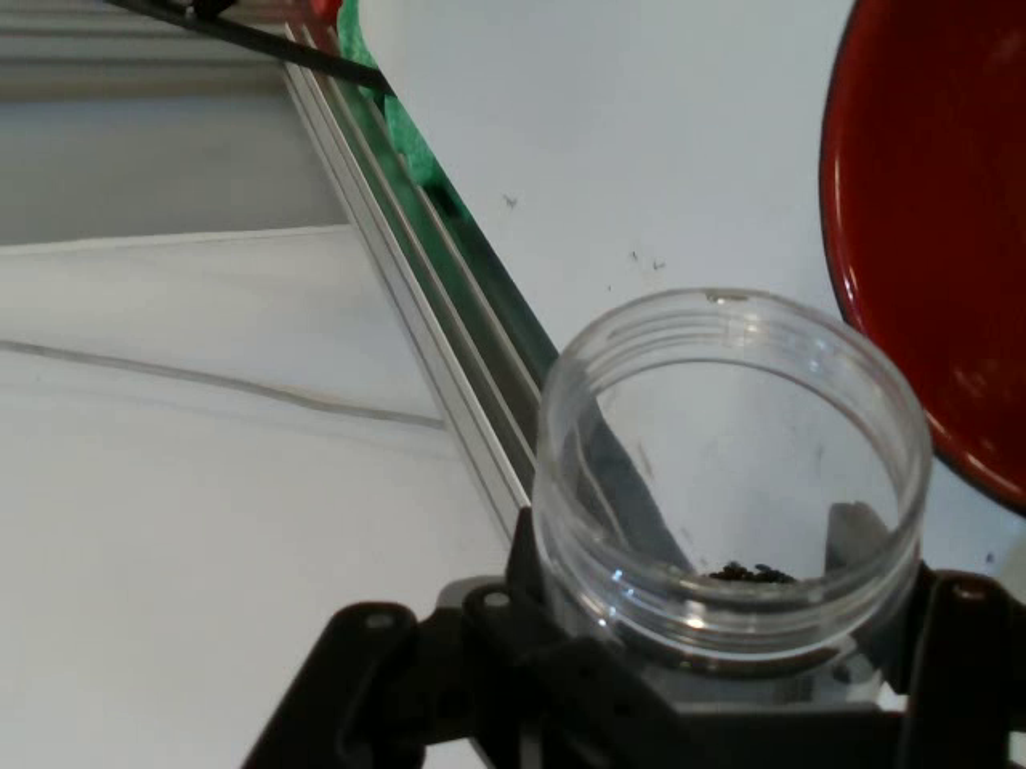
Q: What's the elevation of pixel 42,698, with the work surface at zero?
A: It's 29.1 cm up.
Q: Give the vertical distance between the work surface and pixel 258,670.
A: It's 17.4 cm up.
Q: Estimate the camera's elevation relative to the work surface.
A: It's 24.1 cm up.
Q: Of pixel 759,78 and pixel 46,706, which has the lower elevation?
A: It's pixel 759,78.
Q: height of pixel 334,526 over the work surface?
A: Its height is 10.2 cm.
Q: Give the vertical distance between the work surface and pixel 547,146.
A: Its height is 0.0 cm.
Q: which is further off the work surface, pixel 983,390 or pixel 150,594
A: Pixel 150,594 is higher.
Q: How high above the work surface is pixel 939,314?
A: It's 4.3 cm up.
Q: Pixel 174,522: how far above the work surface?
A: It's 20.2 cm up.
